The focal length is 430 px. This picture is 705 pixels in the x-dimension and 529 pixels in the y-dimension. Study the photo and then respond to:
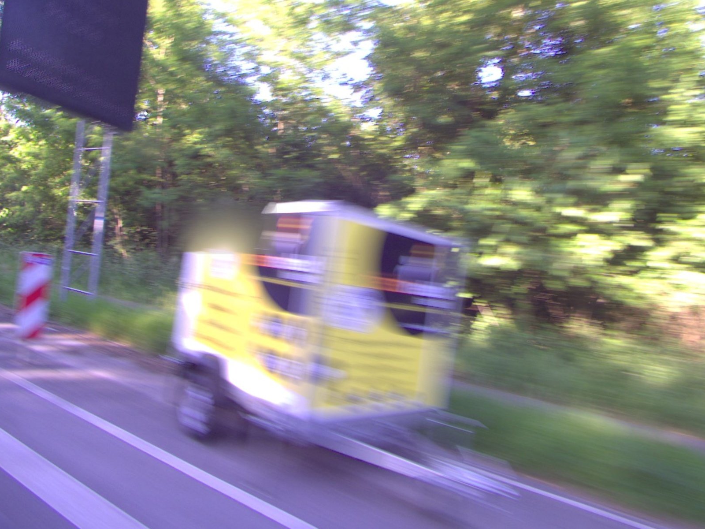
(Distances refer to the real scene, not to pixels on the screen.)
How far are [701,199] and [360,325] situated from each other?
1003cm

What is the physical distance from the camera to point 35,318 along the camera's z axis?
16.4 ft

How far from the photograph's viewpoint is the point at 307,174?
1079 centimetres

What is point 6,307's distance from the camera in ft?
28.6

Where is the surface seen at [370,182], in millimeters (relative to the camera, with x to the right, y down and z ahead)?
(531, -2392, 13254)

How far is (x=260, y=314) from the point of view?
339cm

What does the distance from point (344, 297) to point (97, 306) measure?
21.4ft

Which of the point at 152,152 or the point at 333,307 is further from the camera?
the point at 152,152

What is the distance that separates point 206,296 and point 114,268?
14.0 meters

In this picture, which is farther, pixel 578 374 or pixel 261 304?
pixel 578 374

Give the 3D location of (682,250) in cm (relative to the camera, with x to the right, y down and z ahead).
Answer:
(632, -26, 858)

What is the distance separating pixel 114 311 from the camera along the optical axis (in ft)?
24.2

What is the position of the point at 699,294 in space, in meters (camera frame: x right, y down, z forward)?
(6.47, 0.55, 8.37)

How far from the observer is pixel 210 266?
13.8 ft

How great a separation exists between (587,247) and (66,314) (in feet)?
31.8

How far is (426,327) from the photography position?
3658 mm

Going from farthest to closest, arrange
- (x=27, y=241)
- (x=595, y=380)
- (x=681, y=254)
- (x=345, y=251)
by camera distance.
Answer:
1. (x=27, y=241)
2. (x=681, y=254)
3. (x=595, y=380)
4. (x=345, y=251)

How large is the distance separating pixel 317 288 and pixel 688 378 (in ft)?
26.1

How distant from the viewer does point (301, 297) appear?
302 cm

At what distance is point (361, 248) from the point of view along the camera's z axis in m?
3.14

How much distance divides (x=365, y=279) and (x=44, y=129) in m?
17.7

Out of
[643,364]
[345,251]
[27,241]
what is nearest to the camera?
[345,251]

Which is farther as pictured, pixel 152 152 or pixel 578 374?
pixel 152 152
